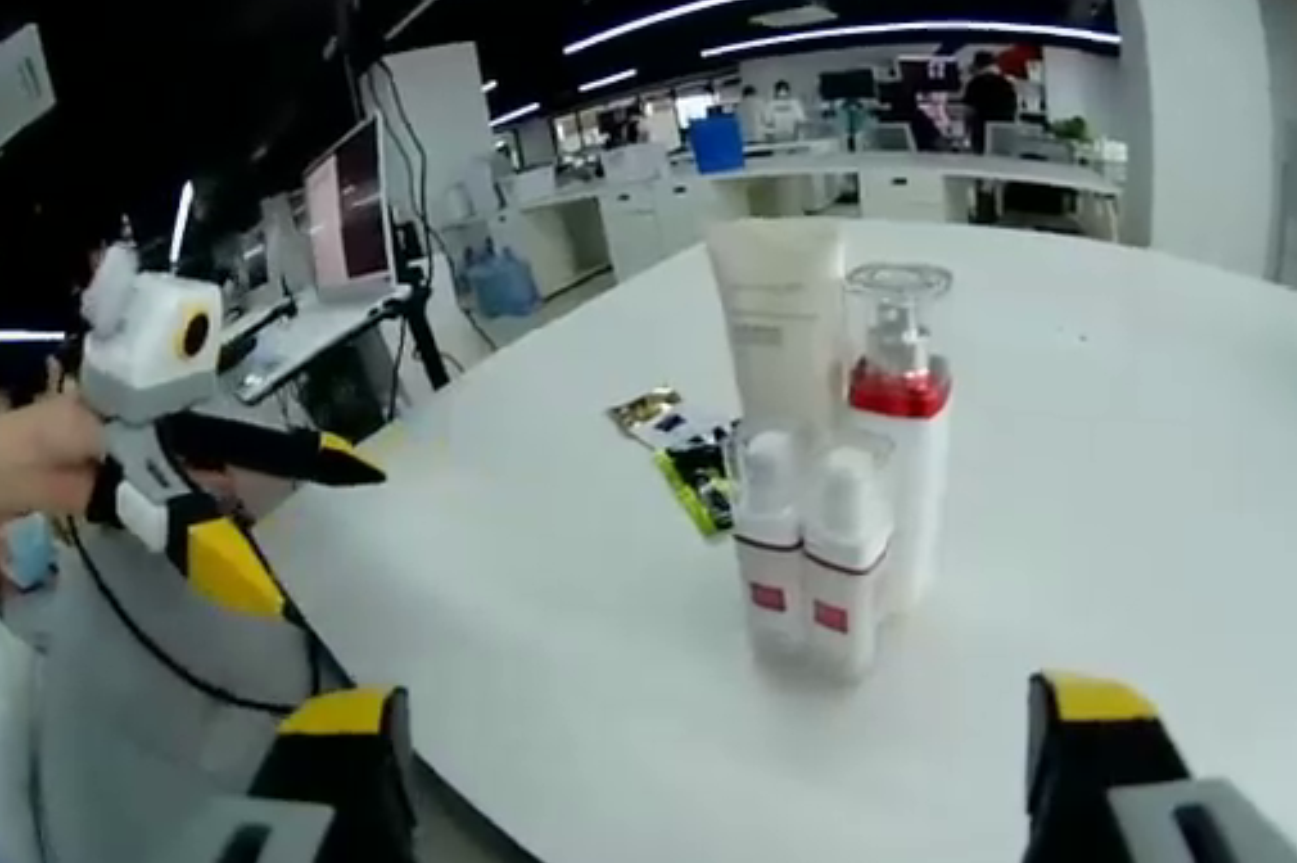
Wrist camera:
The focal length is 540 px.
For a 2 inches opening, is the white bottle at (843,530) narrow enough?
Yes
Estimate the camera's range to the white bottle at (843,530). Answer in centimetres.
I'd say 17.7 centimetres.
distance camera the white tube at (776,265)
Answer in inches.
Roughly 7.7 inches.
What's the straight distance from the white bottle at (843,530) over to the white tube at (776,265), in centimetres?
About 10.1 centimetres apart.
